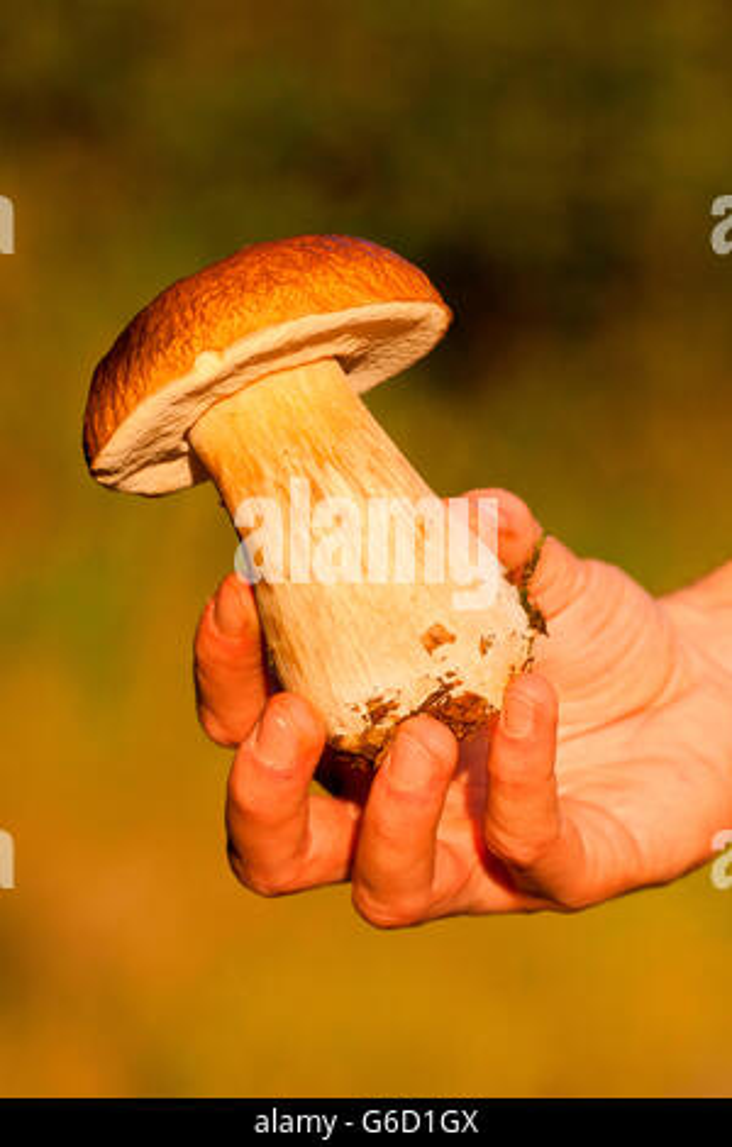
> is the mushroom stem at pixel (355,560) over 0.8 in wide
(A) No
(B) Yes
(B) Yes
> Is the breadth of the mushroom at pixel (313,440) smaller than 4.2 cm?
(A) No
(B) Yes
(A) No
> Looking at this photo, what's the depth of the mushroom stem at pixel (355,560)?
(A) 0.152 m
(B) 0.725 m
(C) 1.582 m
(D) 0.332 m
(D) 0.332 m
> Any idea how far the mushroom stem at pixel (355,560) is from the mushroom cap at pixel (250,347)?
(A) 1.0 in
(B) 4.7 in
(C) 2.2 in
(C) 2.2 in
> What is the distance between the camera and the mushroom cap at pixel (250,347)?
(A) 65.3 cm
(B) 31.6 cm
(B) 31.6 cm
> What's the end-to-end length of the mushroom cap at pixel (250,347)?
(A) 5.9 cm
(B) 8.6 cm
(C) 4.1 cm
(B) 8.6 cm
